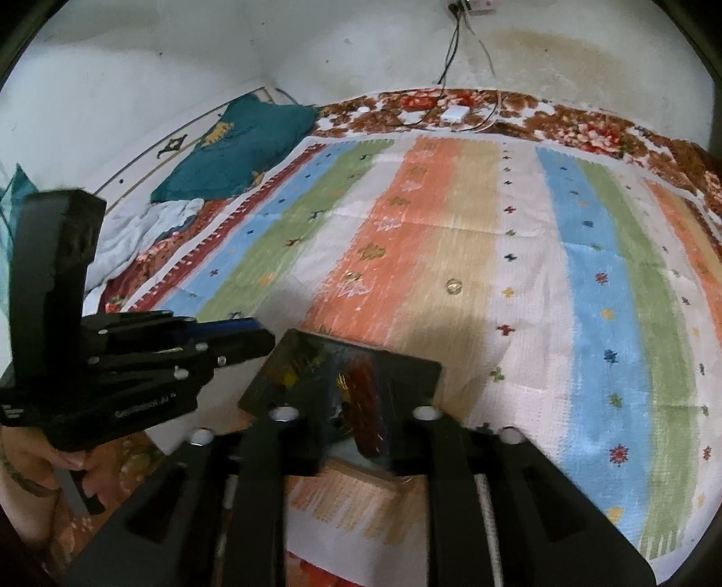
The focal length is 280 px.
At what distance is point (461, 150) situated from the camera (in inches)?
22.25

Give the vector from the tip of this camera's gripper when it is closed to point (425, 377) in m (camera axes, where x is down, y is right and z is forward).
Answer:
(0.020, 0.045, 0.057)

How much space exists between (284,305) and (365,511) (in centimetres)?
26.4

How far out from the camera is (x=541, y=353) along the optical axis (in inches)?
9.12

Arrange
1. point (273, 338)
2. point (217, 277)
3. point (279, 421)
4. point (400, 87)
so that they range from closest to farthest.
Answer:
point (279, 421) < point (273, 338) < point (217, 277) < point (400, 87)

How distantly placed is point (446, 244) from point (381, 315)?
14.5 centimetres

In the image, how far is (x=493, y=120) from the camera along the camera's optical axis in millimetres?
649

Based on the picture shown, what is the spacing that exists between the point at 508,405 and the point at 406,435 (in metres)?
0.19

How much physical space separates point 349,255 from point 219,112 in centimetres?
100.3

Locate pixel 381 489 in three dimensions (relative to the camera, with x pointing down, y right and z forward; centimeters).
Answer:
(15.6, 1.8, 18.5)

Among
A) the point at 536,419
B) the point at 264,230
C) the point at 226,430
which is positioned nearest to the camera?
the point at 536,419

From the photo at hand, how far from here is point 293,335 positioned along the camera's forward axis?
243 mm

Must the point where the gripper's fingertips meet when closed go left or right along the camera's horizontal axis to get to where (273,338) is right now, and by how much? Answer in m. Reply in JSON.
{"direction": "left", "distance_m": 0.054}

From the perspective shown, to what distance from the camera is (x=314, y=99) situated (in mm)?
1037

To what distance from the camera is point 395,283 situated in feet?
1.12

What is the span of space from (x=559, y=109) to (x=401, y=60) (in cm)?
60.5

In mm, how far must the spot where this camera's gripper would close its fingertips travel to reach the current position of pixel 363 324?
183

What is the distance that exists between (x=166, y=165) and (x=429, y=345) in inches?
39.86

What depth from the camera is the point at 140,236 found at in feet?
1.87

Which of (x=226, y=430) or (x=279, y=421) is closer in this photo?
(x=279, y=421)

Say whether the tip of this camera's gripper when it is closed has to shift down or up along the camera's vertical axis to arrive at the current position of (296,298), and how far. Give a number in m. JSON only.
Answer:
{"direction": "up", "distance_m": 0.033}

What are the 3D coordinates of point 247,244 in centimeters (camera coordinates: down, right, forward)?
(-9.6, -20.8, 48.2)

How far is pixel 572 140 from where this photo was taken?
523mm

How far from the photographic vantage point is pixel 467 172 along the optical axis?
496 mm

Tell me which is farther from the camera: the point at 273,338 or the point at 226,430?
the point at 226,430

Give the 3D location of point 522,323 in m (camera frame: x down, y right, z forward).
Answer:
(0.030, 0.175, 0.262)

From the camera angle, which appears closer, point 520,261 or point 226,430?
point 226,430
